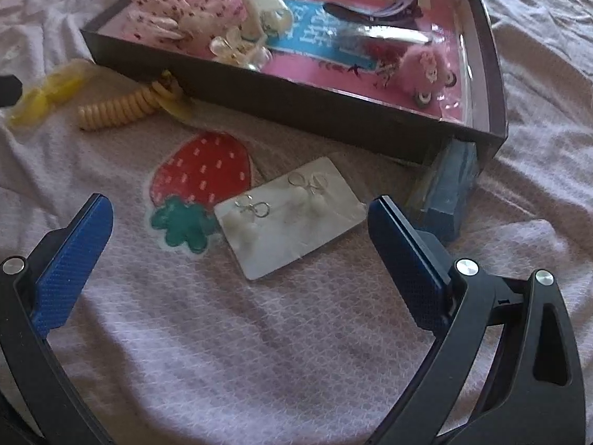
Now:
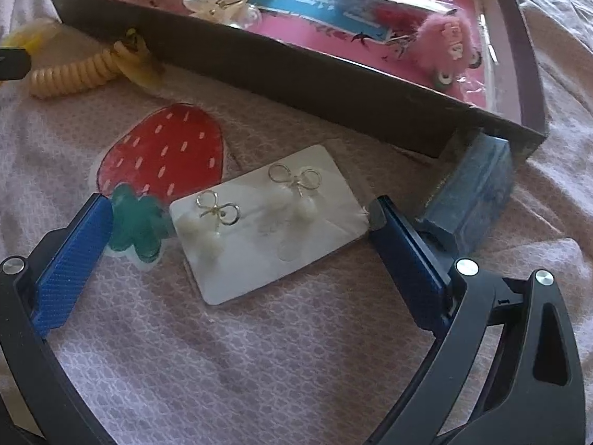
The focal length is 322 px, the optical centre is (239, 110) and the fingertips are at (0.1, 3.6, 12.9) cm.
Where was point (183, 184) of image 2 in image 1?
[221, 193]
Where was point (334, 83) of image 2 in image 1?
[334, 111]
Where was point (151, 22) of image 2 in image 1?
[181, 65]
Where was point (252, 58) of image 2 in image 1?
[267, 93]
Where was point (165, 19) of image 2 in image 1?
[194, 63]
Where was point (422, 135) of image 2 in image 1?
[407, 146]
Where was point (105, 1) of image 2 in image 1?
[141, 47]
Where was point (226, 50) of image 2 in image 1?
[246, 88]
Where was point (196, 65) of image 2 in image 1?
[222, 99]
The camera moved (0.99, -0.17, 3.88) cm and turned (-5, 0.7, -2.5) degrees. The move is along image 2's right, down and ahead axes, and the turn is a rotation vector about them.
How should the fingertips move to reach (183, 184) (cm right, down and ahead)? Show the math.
In image 1: (221, 193)
Lens distortion: too large to triangulate
Estimated depth ~ 12.4 cm
Right of the camera = (x - centre x) * depth / focal length = (183 - 239) * 12.4 / 322 = -2.2 cm
Down from the camera = (y - centre y) * depth / focal length = (184 - 110) * 12.4 / 322 = 2.8 cm
From the fingertips = (right, down, depth) - fingertips = (-2.2, 2.8, 12.4) - (0.1, 3.6, 12.9) = (-2.3, -0.8, -0.5) cm
If I closed now, would that point be between the fingertips? maybe
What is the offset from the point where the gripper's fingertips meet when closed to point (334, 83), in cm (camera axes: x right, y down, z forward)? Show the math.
In image 1: (334, 111)
Lens distortion: small
Without the rotation = (334, 111) rotated by (5, -0.7, 2.5) degrees = (330, 87)
Parallax in x = 330 - 334 = -4 px, too small to triangulate
Estimated depth ~ 12.1 cm
Right of the camera ~ 3.7 cm
Down from the camera ~ -1.1 cm
From the fingertips = (right, down, depth) - fingertips = (3.7, -1.1, 12.1) - (0.1, 3.6, 12.9) = (3.6, -4.7, -0.8) cm
If I closed now, would that point be between the fingertips? no
